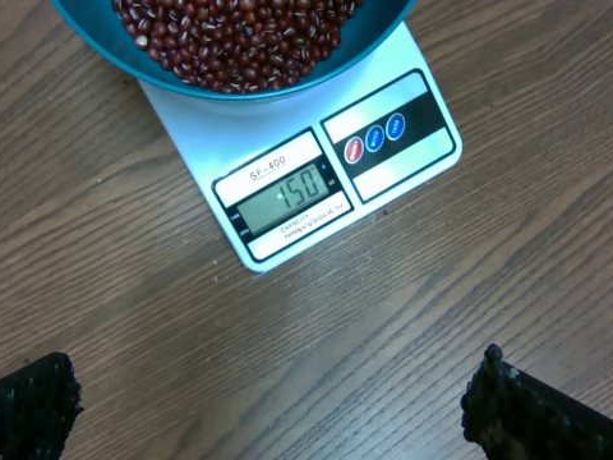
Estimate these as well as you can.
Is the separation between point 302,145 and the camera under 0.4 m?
yes
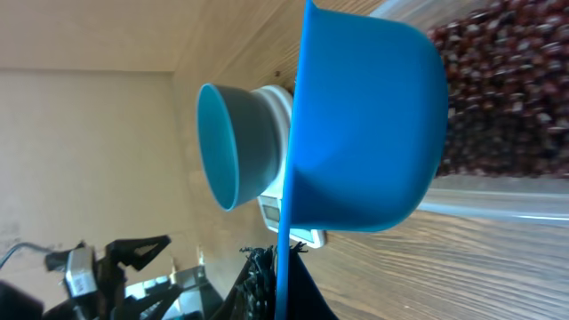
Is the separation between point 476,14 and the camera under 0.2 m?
yes
